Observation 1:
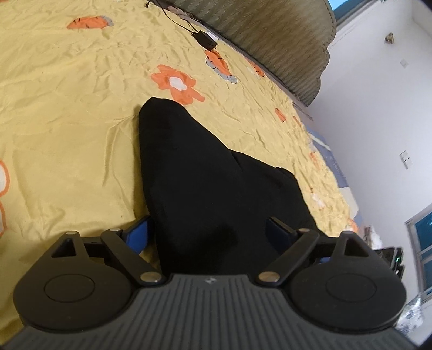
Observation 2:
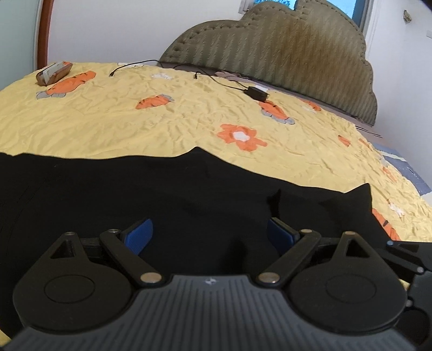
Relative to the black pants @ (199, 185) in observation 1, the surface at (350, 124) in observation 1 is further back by 1602 mm.
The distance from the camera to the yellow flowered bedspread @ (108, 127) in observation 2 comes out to 284 mm.
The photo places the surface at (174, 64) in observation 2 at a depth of 1021 mm.
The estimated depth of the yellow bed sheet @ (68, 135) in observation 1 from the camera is 132 mm.
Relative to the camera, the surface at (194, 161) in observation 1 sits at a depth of 174 mm.
